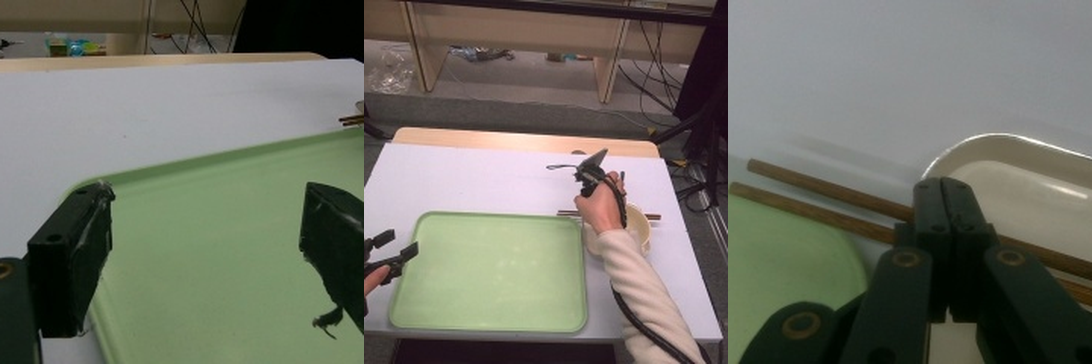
Between pixel [221, 310] and the tray at [238, 228], which is at greater depth?
Answer: the tray at [238, 228]
How far is pixel [120, 329] from where the picture was taken in centimeters?
Answer: 17.5 cm
Need depth of pixel [87, 246] from the camera. Report lengths in centimeters.
Answer: 7.9 cm
Check: pixel [176, 145] nearer than 78 cm to camera?
Answer: yes
Let me know the depth of pixel [269, 252]. Report lengths in centimeters.
Answer: 23.3 cm
Estimate depth: pixel [237, 34]. Report lengths in centimeters.
Answer: 164.1 cm
What depth does the camera see pixel [166, 91] at in centimeters?
Answer: 41.3 cm
